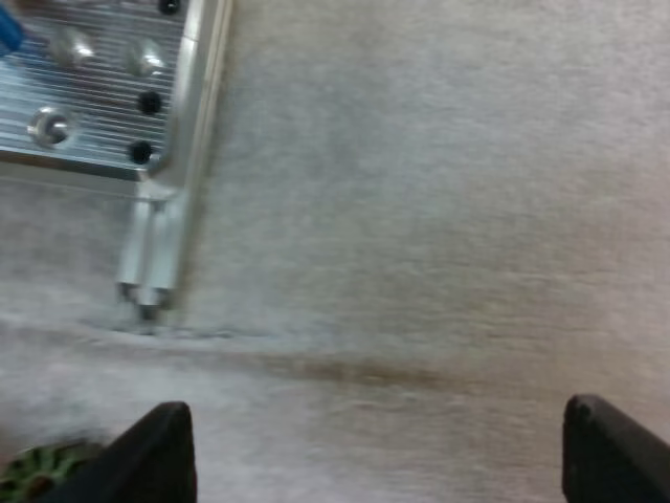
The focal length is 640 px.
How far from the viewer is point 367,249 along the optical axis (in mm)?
316

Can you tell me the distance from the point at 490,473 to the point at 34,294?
23.1 cm

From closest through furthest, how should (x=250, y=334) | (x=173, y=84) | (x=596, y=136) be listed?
(x=173, y=84) → (x=250, y=334) → (x=596, y=136)

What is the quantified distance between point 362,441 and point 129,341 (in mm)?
120

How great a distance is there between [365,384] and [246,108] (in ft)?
0.495

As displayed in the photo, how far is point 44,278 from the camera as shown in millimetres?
307

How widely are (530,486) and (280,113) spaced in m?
0.218

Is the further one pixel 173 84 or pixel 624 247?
pixel 624 247

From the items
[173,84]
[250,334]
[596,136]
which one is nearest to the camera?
[173,84]

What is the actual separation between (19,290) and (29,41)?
0.115 m

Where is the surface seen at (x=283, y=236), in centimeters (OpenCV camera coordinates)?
(-3.0, -1.3, 31.5)

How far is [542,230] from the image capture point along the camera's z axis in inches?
12.65

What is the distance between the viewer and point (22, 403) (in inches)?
11.72

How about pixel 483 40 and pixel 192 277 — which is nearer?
pixel 192 277

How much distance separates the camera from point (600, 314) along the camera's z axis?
31.5cm

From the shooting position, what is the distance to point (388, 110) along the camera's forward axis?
329mm

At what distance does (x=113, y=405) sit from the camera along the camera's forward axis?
299 millimetres

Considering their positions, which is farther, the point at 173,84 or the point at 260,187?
the point at 260,187

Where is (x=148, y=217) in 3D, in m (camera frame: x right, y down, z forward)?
(-0.088, -0.020, 0.290)

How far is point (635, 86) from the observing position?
1.108 feet

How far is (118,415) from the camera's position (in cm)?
29.8

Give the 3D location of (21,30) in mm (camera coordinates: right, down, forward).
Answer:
(-135, -97, 270)
